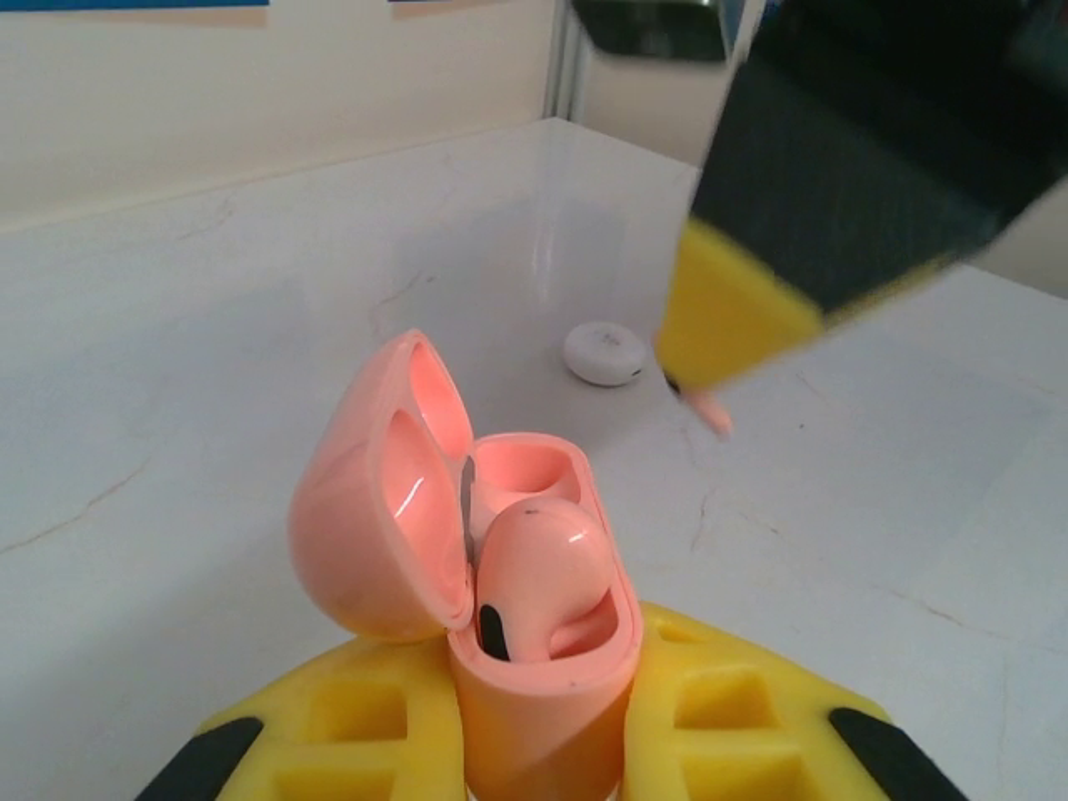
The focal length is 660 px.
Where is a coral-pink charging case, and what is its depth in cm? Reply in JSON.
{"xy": [379, 549], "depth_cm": 5.9}
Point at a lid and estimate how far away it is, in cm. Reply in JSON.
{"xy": [379, 508], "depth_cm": 6.0}
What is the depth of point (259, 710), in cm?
6.5
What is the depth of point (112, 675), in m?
0.223
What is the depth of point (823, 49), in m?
0.125
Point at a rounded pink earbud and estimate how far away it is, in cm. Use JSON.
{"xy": [546, 563], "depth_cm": 6.8}
